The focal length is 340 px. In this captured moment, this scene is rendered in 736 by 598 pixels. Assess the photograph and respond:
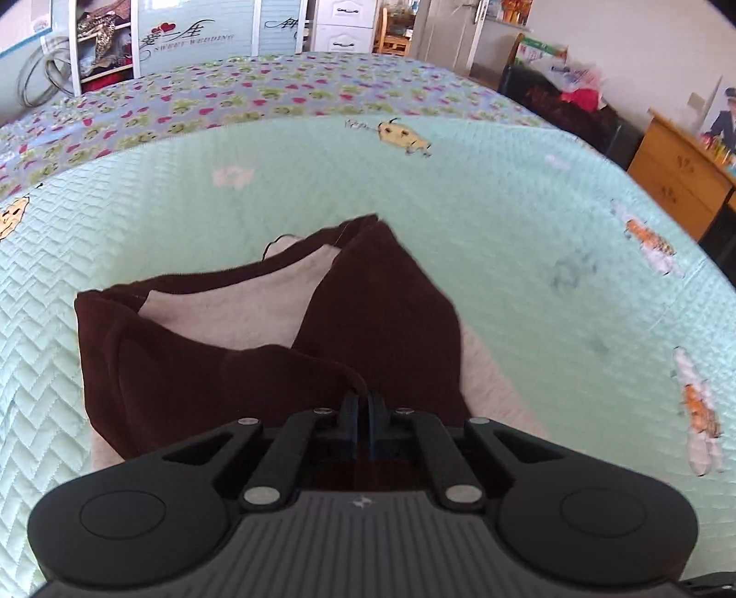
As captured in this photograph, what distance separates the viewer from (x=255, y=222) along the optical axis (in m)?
0.285

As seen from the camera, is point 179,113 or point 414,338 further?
point 179,113

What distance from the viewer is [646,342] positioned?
265 millimetres

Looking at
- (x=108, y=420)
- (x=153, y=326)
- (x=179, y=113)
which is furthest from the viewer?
(x=179, y=113)

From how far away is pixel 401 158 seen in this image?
0.410 metres

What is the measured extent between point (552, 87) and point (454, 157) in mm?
1517

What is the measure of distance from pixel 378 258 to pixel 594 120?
5.236 ft

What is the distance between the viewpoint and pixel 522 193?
0.406 metres

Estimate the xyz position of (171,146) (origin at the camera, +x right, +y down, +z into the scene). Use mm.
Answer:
(-261, -228, 377)

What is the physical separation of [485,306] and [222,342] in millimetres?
194

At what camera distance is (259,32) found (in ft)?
4.499

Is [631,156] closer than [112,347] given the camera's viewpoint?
No

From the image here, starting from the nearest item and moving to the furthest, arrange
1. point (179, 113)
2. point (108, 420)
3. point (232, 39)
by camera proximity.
point (108, 420)
point (179, 113)
point (232, 39)

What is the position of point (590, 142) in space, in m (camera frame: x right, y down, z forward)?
(0.984, -0.736, 1.108)

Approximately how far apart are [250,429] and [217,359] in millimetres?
88

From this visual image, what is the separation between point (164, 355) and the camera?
0.160m

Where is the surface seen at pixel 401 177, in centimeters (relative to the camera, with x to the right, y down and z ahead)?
(4.5, -15.7, 37.5)

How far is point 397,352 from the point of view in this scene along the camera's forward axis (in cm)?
17.9

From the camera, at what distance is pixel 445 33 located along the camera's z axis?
6.379 feet

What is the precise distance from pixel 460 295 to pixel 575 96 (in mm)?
1772

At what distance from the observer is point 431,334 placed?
0.190 metres

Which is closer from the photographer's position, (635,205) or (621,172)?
(635,205)

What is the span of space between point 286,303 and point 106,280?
162 mm
